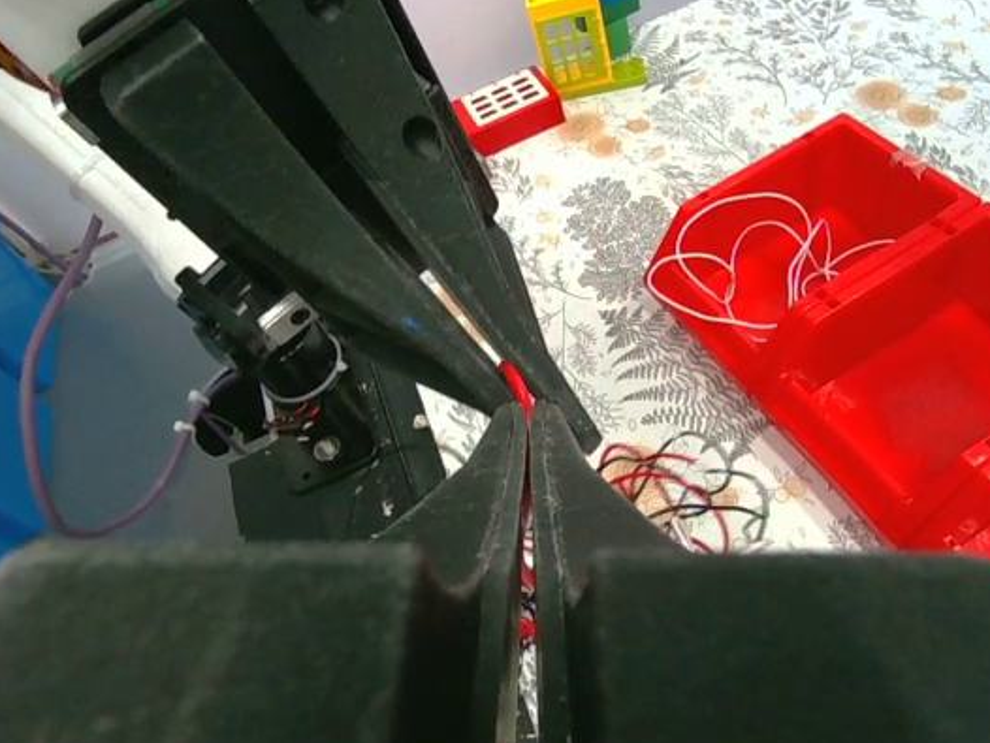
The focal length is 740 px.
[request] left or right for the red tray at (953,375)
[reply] Horizontally, the red tray at (953,375) is offset from the gripper to the right.
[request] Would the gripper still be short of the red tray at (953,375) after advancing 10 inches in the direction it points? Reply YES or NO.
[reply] NO.
